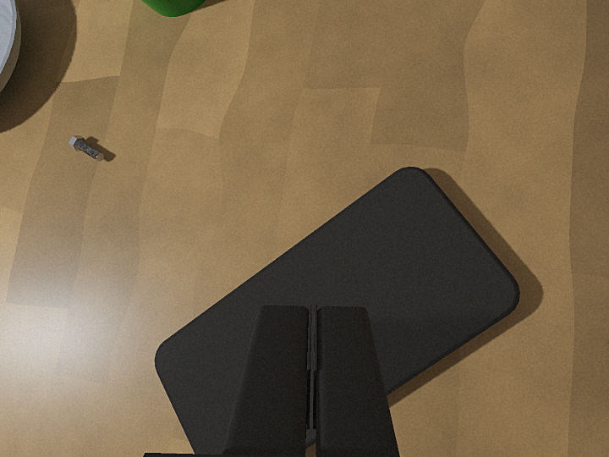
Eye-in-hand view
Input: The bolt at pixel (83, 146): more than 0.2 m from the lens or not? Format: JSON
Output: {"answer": true}
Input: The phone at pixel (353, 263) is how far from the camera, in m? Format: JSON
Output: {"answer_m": 0.200}
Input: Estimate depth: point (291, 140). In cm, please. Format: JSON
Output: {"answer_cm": 23.0}
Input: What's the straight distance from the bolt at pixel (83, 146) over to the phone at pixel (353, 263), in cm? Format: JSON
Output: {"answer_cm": 17.0}
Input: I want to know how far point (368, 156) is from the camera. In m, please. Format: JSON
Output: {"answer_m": 0.216}
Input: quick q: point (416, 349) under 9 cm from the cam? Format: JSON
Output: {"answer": false}
